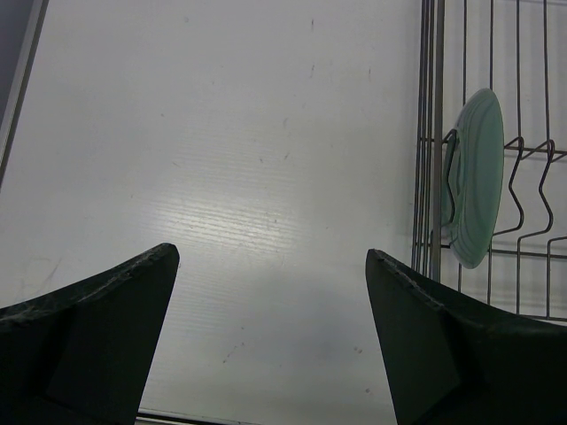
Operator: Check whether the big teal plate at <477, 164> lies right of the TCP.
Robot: yes
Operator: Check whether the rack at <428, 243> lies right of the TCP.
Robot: yes
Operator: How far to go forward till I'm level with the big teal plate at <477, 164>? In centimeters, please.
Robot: 10.1 centimeters
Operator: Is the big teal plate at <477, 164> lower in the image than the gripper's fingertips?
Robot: no
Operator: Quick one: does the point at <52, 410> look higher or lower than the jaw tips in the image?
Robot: lower
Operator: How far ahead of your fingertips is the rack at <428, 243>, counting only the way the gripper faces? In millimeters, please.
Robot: 123 millimeters
